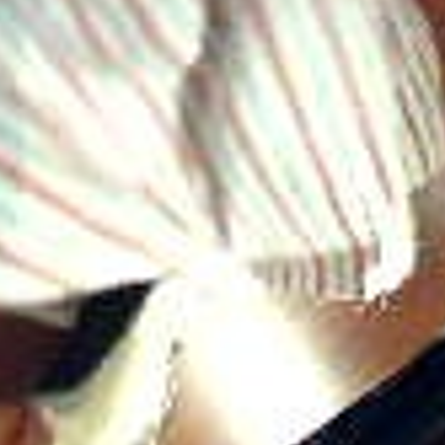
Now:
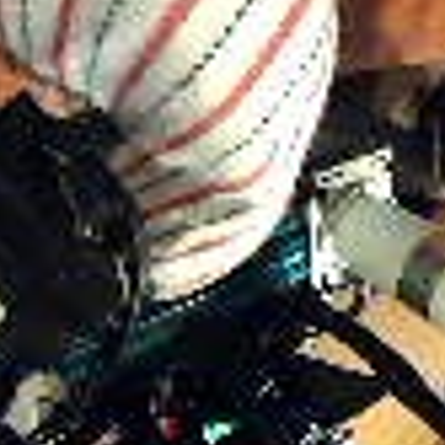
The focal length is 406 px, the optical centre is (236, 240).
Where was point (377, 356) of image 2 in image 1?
out of view
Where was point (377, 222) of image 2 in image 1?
out of view
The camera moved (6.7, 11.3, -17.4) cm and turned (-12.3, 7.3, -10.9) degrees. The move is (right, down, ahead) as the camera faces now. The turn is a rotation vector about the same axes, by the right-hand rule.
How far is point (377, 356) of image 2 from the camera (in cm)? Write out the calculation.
In image 1: out of view, so can't triangulate
Depth ~ 33.8 cm
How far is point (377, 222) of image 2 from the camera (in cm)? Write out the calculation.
In image 1: out of view, so can't triangulate
Depth ~ 43.2 cm
